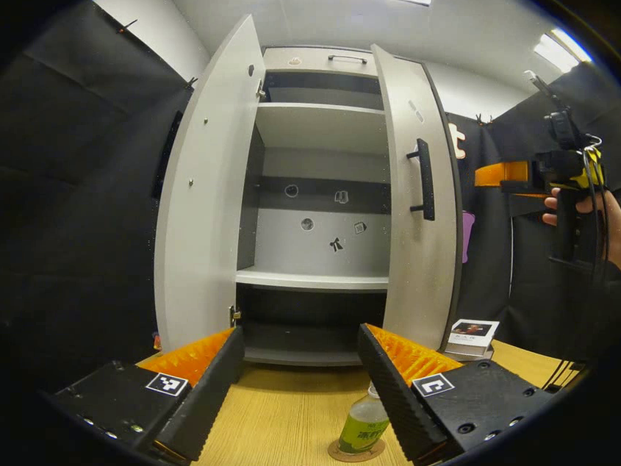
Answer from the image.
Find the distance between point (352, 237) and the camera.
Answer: 73.2 cm
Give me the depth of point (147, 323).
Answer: 78.8 cm
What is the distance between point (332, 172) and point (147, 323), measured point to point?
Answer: 103.7 cm
